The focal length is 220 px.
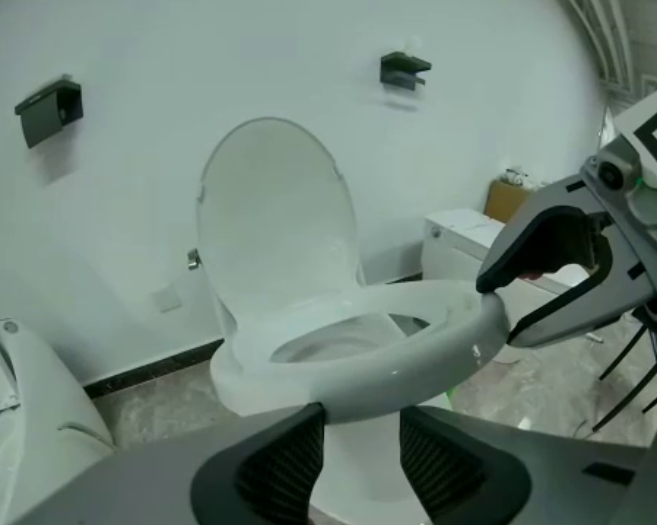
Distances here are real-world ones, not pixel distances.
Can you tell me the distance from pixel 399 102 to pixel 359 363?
3.249ft

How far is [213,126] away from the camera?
0.591 m

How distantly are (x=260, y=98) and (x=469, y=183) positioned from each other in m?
1.098

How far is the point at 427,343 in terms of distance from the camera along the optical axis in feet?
0.328

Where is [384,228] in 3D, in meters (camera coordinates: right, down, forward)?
(0.253, -0.161, 0.990)

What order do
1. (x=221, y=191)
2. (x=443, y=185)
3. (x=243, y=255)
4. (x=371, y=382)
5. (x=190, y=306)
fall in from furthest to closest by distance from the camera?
(x=443, y=185) > (x=190, y=306) > (x=243, y=255) > (x=221, y=191) > (x=371, y=382)

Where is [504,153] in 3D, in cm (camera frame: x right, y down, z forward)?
(107.4, -73.6, 109.2)

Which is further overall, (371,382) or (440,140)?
(440,140)

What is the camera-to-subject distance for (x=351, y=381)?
0.307ft

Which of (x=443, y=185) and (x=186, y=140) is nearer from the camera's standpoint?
(x=186, y=140)

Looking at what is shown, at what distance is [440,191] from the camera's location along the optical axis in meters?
1.023

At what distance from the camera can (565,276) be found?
0.478m

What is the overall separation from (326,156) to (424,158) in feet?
2.146

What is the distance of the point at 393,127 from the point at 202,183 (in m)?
0.744

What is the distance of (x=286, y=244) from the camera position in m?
0.488

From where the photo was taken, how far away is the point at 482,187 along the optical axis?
1132 mm

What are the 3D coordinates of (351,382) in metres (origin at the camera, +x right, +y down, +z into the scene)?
(0.010, 0.056, 0.093)

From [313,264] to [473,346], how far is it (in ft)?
1.436

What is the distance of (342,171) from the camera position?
31.95 inches

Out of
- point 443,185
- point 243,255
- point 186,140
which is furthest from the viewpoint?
point 443,185

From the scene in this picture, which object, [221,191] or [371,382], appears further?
[221,191]

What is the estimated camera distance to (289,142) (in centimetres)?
44.5

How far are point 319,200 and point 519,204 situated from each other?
1262 mm
